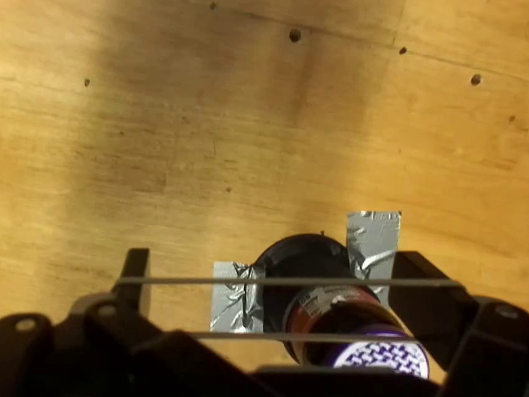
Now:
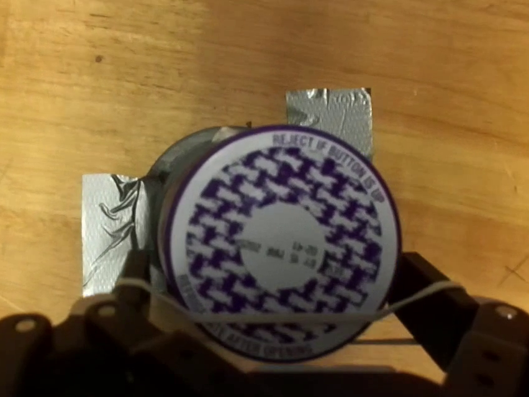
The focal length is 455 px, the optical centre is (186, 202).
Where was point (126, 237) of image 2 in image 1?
[239, 300]
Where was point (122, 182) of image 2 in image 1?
[239, 267]
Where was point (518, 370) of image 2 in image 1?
on the gripper
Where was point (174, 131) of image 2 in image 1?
[273, 236]
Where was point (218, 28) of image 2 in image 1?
[308, 170]
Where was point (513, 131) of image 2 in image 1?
[484, 238]
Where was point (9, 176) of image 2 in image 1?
[165, 262]
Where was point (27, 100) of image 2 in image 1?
[179, 215]
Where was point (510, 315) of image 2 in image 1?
on the gripper
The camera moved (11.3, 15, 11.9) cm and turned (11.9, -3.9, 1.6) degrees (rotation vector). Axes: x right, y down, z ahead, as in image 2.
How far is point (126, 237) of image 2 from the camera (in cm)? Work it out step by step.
Match in image 1: (239, 300)
Lens distortion: small
Without the rotation = (239, 300) rotated by (-11.9, 3.9, -1.6) degrees = (280, 405)
Parallax in y = 405 − 237 = 168 px
Pixels from centre = 405 − 202 = 203 px
Depth = (focal length × move down − pixels from centre × move ahead) / parallax = (455 × 15 − 203 × 11.9) / 168 = (6825 − 2415.7) / 168 = 4409.3 / 168 = 26.2 cm
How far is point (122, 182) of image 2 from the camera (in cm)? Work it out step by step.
Match in image 1: (239, 267)
Lens distortion: small
Without the rotation = (239, 267) rotated by (-11.9, 3.9, -1.6) degrees = (278, 367)
Parallax in y = 367 − 182 = 185 px
Pixels from centre = 367 − 202 = 165 px
Depth = (focal length × move down − pixels from centre × move ahead) / parallax = (455 × 15 − 165 × 11.9) / 185 = (6825 − 1963.5) / 185 = 4861.5 / 185 = 26.3 cm
